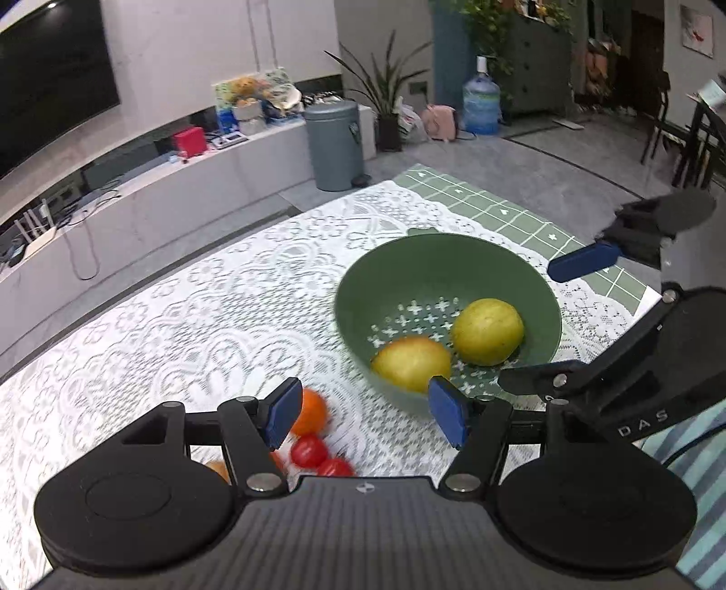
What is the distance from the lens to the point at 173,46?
40.56 inches

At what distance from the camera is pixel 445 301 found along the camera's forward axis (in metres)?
0.372

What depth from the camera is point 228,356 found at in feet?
1.146

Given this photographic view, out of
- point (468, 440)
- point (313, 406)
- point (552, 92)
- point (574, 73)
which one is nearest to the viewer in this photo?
point (468, 440)

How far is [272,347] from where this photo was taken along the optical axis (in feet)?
1.160

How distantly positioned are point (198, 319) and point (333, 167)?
48.88 inches

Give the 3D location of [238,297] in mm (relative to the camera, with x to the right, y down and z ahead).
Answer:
(-163, -8, 418)

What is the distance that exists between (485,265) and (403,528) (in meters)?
0.322

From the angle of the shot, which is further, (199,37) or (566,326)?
(199,37)

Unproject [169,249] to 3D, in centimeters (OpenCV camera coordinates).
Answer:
(-87.6, -24.0, 132.6)

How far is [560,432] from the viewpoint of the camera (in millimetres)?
73

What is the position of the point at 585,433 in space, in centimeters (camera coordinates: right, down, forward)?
(6.0, 3.5, 7.2)

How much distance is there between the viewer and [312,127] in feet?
4.404

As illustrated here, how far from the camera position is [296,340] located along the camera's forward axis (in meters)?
0.359

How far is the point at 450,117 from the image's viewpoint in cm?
183.6

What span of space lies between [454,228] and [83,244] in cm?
148.3

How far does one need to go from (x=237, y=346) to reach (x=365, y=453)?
0.614 feet

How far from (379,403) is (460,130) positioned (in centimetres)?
233.1

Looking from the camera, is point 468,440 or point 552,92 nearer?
point 468,440

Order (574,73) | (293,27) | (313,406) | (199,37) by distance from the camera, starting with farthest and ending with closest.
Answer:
1. (574,73)
2. (293,27)
3. (199,37)
4. (313,406)

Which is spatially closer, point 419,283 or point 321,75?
point 419,283

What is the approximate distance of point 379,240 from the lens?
1.574 feet

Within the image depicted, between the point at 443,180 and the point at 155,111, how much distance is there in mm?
1435
